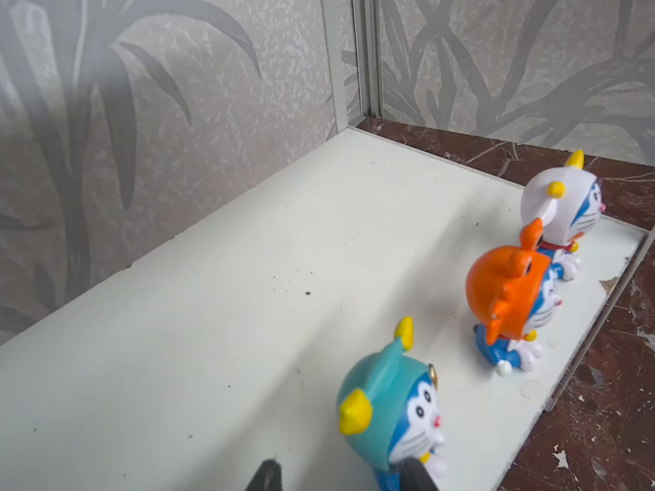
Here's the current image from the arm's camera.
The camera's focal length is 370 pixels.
(1) Suppose a gust pushed the teal-hooded figurine near (389,413) rightward in the camera's view. Would that bring it nearer to the orange-headed figurine near (512,297) side to side?
Solution: yes
(2) If you scanned the image starting at its left edge, which would you reach last, the teal-hooded figurine near (389,413) or the orange-headed figurine near (512,297)?
Solution: the orange-headed figurine
(3) If this photo were flipped upside down, would the orange-headed figurine near (512,297) appear below the teal-hooded figurine near (389,413)?
Solution: yes
